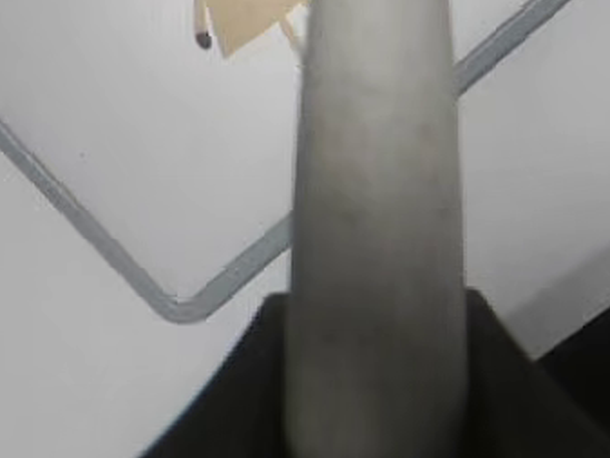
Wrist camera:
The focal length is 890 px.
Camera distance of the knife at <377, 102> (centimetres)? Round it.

The z-distance from the camera to the knife at <377, 102> is 9 cm.

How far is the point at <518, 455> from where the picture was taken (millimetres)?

The depth of the point at <518, 455> is 78 mm.

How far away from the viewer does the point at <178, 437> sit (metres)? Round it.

The depth of the point at <178, 437> is 0.09 m.

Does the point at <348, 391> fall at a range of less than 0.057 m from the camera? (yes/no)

no

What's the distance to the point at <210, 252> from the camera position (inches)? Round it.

The camera is separated from the point at <210, 252> by 13 in.

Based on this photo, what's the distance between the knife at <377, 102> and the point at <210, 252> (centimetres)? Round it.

The actual distance between the knife at <377, 102> and the point at <210, 252> is close to 24 cm.

